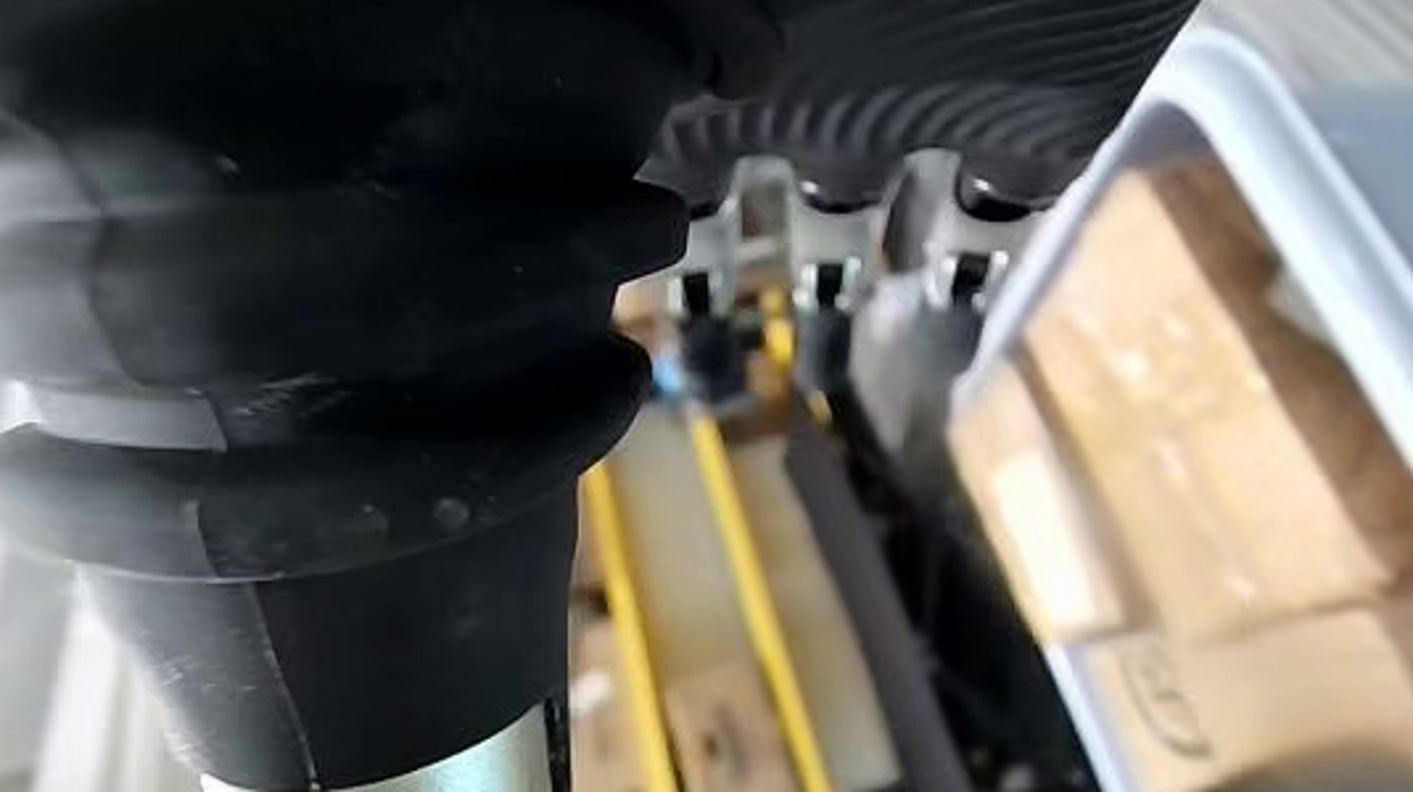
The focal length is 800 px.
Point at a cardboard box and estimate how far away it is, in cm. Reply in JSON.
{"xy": [1253, 484], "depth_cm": 33.6}
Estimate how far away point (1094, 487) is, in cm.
44.4
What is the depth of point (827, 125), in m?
0.092
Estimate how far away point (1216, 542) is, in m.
0.360
